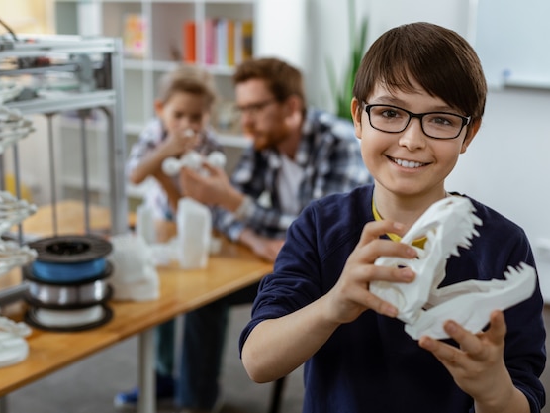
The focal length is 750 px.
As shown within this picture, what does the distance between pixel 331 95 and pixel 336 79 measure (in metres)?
0.08

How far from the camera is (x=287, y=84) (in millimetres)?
2285

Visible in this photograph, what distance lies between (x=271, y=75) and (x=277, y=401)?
3.26 feet

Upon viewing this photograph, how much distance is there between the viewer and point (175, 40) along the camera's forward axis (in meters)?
4.35

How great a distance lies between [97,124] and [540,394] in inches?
161

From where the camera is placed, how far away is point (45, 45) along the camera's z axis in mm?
1599

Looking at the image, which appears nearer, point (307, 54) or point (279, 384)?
point (279, 384)

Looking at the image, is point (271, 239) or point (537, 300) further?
point (271, 239)

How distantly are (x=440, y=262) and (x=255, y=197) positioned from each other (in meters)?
1.61

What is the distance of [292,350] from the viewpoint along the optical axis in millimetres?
856

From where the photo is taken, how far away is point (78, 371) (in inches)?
108

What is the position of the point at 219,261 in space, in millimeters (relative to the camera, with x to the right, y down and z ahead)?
(-152, 150, 2023)

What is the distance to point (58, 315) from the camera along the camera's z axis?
1.54 meters

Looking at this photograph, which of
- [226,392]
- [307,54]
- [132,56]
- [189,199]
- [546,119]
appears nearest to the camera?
[546,119]

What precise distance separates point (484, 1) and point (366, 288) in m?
0.69

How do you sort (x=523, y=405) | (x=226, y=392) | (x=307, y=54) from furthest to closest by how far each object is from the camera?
1. (x=307, y=54)
2. (x=226, y=392)
3. (x=523, y=405)

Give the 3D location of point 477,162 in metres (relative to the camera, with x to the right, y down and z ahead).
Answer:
(0.38, -0.08, 1.41)

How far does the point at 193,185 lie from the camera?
210cm

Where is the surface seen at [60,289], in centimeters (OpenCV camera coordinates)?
(-44, 17, 153)

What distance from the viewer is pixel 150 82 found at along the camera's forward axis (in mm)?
4345

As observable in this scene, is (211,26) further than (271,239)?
Yes

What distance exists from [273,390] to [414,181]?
155cm

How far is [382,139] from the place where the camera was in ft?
2.85
